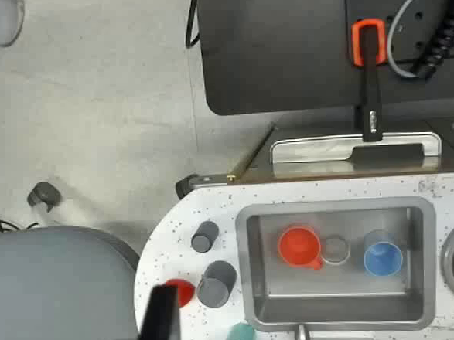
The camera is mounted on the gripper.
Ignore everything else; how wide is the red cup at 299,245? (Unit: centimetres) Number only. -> 6
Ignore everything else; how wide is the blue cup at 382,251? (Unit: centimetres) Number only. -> 5
